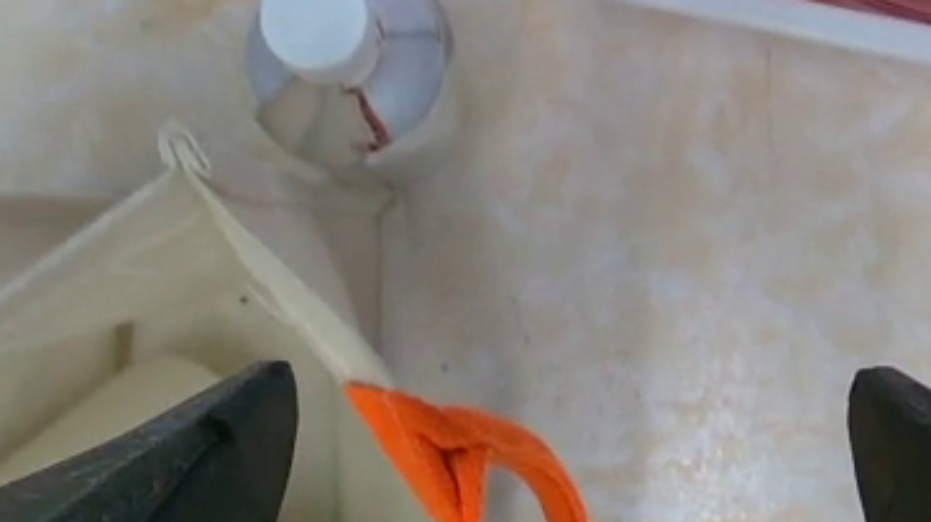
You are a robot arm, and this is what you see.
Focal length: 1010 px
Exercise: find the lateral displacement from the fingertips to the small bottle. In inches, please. 2.6 left
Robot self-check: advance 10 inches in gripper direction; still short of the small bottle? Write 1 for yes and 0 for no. 0
